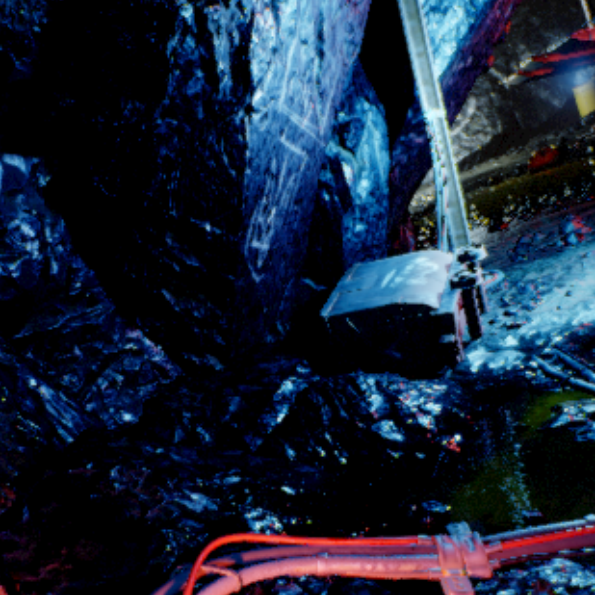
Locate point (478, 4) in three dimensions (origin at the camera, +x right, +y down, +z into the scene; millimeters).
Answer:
(1831, -2913, 6816)

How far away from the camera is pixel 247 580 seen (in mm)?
2397

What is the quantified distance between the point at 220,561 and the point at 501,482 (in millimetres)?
1829

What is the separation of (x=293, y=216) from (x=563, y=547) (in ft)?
13.4

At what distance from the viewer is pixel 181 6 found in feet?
12.0

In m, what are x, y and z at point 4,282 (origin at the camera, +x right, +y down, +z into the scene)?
(-1.70, -0.07, 3.57)

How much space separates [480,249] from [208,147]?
280cm

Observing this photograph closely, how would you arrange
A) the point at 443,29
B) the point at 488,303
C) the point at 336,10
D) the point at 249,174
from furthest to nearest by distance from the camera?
the point at 443,29
the point at 488,303
the point at 336,10
the point at 249,174

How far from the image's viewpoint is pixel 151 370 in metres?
4.78

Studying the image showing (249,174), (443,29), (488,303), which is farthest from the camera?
(443,29)

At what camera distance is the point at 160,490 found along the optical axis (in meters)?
3.20

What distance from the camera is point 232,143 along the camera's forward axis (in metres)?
4.59

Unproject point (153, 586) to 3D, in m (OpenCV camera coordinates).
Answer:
(-0.63, 1.27, 2.53)

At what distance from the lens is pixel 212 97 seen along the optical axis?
14.2 feet

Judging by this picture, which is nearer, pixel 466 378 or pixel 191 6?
pixel 191 6

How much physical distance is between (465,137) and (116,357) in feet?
65.4

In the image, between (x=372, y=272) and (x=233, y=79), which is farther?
(x=372, y=272)

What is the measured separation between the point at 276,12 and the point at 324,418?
2.86 m

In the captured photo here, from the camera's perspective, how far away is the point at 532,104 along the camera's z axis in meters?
22.1

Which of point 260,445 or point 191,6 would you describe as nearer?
point 191,6

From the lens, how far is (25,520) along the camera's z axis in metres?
2.81

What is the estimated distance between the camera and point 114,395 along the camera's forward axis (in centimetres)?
440

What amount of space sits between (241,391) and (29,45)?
9.06 ft
